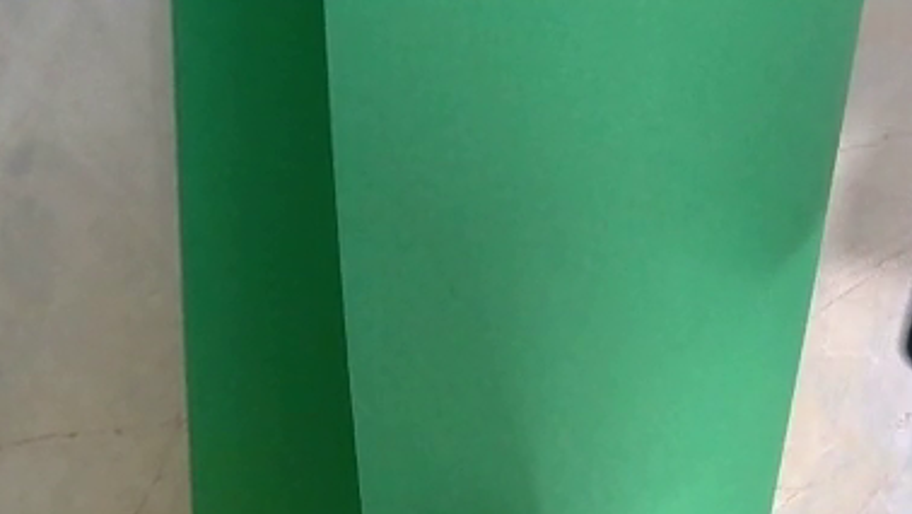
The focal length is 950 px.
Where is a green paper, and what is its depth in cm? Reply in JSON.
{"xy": [271, 450], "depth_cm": 8.7}
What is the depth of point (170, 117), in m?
0.073
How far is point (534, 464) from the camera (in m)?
0.105
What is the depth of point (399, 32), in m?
0.081
